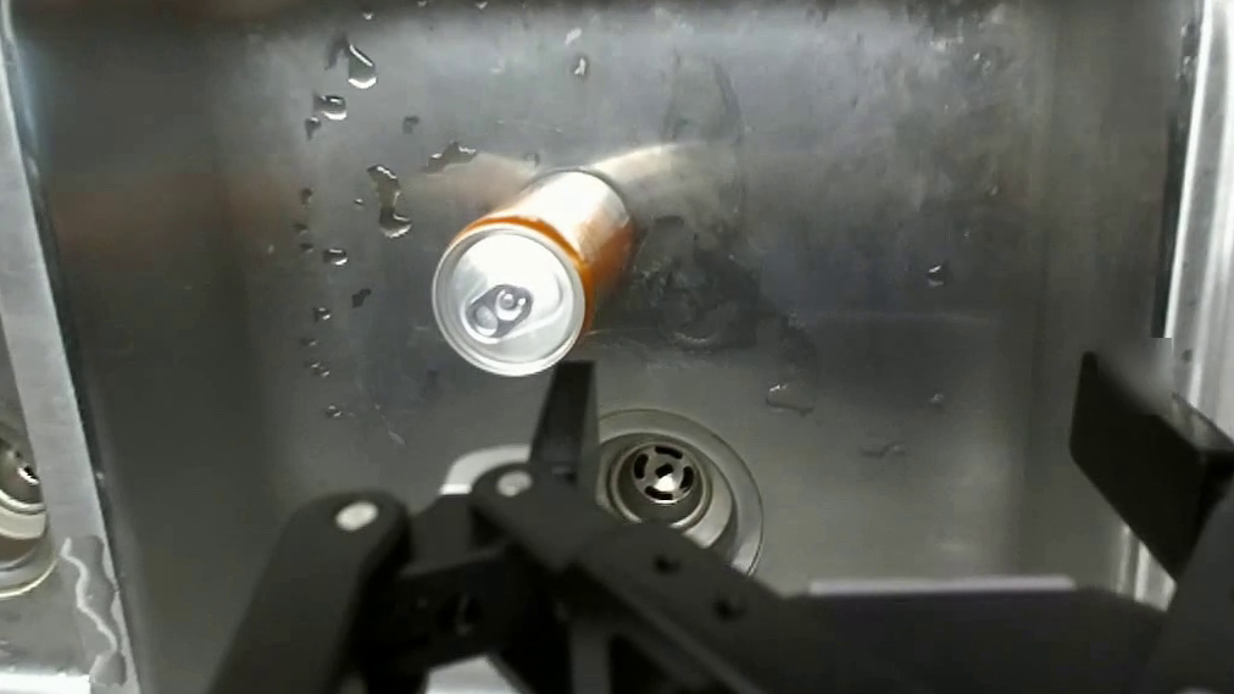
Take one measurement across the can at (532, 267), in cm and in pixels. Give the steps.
True size ≈ 5.1 cm
Opposite edges: (482, 217), (590, 325)
Size in the image = sqrt((590 - 482)^2 + (325 - 217)^2) = 153 px
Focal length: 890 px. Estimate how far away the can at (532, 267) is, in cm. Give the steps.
Depth = focal length * true size / size in the image = 890 * 5.1 / 153 = 29.7 cm
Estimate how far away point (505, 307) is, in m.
0.30
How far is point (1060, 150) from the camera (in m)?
0.34
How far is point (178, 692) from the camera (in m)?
0.36
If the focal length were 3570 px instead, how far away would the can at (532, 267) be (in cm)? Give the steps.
Depth = focal length * true size / size in the image = 3570 * 5.1 / 153 = 119.0 cm
